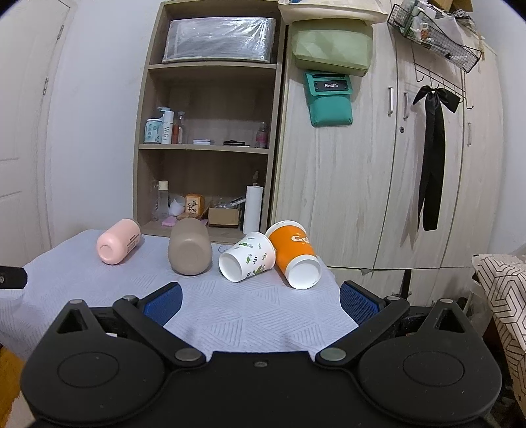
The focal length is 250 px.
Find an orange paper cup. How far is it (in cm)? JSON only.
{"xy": [296, 255], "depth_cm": 39.6}
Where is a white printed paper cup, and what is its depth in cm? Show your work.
Position in the image: (247, 257)
Opposite edges: (218, 268), (272, 246)
Apparent size = sqrt((272 - 218)**2 + (268 - 246)**2) = 58 px
Real size ~ 10.0 cm
Distance from the camera = focal length * real size / apparent size = 250 * 10.0 / 58 = 43.1 cm
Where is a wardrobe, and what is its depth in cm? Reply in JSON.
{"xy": [395, 164], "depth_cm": 72.0}
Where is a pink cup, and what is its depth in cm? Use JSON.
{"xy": [118, 241], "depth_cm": 38.4}
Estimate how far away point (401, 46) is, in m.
0.593
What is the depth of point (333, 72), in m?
0.605
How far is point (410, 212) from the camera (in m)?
0.768
